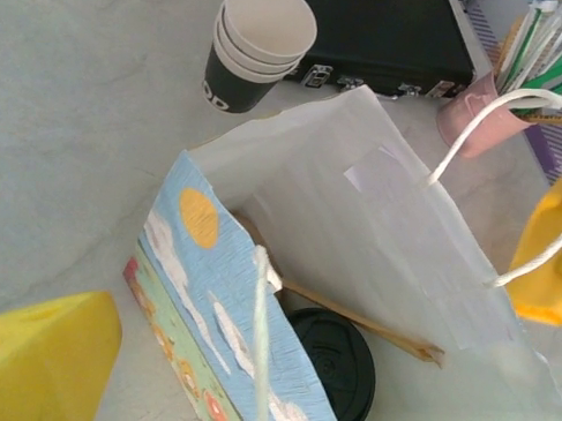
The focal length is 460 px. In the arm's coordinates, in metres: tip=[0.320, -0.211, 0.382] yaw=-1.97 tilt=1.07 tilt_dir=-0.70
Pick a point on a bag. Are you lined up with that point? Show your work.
Bag: at (324, 173)
Spot straight below the gripper: (131, 391)
Offset right in the picture: about 0.075 m
Offset up in the picture: about 0.127 m
Picture right, in the arm's axes = (cos(yaw), sin(yaw)) = (cos(-1.97), sin(-1.97)) = (-0.389, -0.921)
Picture up, in the arm's axes = (-sin(yaw), cos(yaw)) = (0.921, -0.389)
Move = offset right * picture right + offset up * picture up = 0.075 * (-0.389, -0.921) + 0.127 * (0.921, -0.389) = (0.088, -0.118) m
Goal = tip + move = (0.320, -0.211) + (0.088, -0.118) = (0.408, -0.329) m
Distance to move = sqrt(0.088^2 + (-0.118)^2) = 0.147 m
Lined up (within 0.02 m)? 0.147 >= 0.02, so no
